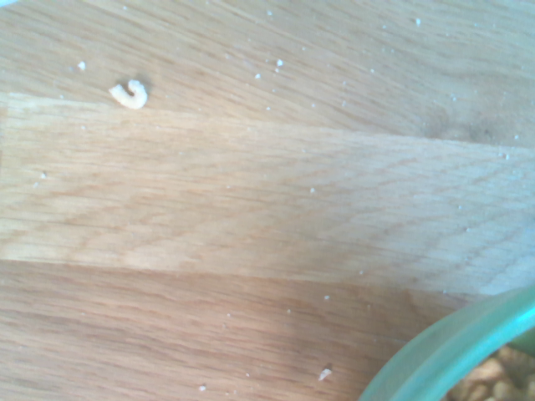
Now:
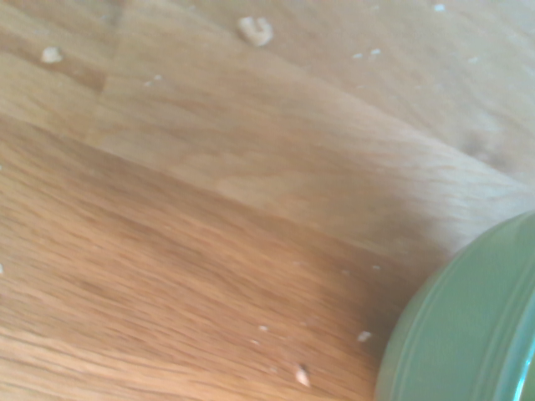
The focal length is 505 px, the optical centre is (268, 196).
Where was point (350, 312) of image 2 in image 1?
[304, 352]
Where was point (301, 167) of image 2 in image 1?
[214, 215]
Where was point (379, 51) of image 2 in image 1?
[282, 61]
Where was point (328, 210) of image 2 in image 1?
[255, 251]
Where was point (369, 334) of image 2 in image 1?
[329, 372]
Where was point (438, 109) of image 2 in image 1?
[378, 97]
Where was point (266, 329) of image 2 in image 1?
[206, 388]
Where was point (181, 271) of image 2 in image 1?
[106, 351]
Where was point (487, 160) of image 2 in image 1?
[463, 136]
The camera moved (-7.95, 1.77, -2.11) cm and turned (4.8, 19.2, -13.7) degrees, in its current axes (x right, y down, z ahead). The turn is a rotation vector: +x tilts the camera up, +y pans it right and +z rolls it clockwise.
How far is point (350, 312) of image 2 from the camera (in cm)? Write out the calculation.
Same point in image 1: (304, 352)
Lens distortion: small
Without the rotation = (304, 352) rotated by (-4.8, -19.2, 13.7) degrees = (84, 391)
Parallax in x = 84 − 350 = -266 px
Pixels from centre = 84 − 268 = -184 px
Depth = (focal length × move right − pixels from centre × move ahead) / parallax = (505 × (-7.95) − (-184) × (-2.11)) / (-266) = (-4014.75 − 388.24) / (-266) = -4402.99 / (-266) = 16.6 cm
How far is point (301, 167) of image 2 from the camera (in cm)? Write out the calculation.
Same point in image 1: (214, 215)
Lens distortion: small
Without the rotation = (214, 215) rotated by (-4.8, -19.2, 13.7) degrees = (21, 225)
Parallax in x = 21 − 301 = -280 px
Pixels from centre = 21 − 268 = -247 px
Depth = (focal length × move right − pixels from centre × move ahead) / parallax = (505 × (-7.95) − (-247) × (-2.11)) / (-280) = (-4014.75 − 521.17) / (-280) = -4535.92 / (-280) = 16.2 cm
